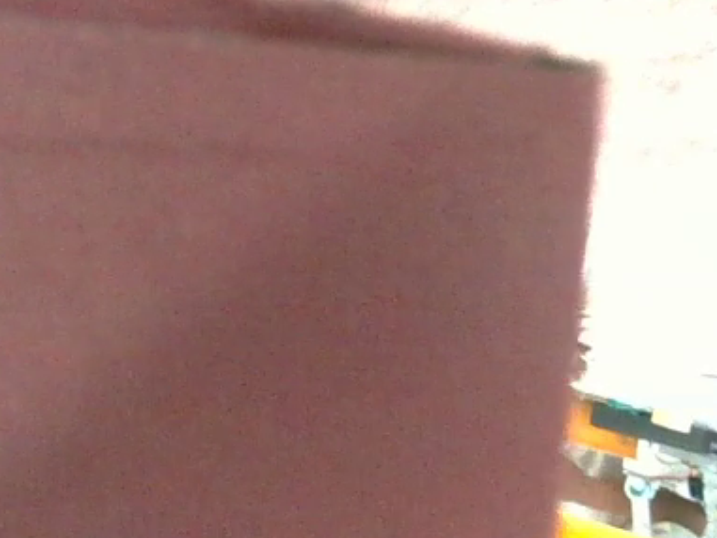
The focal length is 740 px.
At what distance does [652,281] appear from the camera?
266 millimetres

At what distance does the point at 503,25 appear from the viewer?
11.7 centimetres

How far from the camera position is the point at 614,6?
10.4 centimetres

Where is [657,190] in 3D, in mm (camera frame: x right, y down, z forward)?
(68, -18, 173)

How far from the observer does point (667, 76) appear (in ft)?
0.391

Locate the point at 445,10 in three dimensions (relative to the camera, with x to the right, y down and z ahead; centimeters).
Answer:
(1.4, -4.1, 11.8)

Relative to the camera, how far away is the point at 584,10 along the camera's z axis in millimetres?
107

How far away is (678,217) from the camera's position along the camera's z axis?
0.187 metres

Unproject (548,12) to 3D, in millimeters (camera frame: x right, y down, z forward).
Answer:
(28, -38, 110)

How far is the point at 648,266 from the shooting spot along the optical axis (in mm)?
245

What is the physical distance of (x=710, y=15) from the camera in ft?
0.329

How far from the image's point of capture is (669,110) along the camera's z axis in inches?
5.16
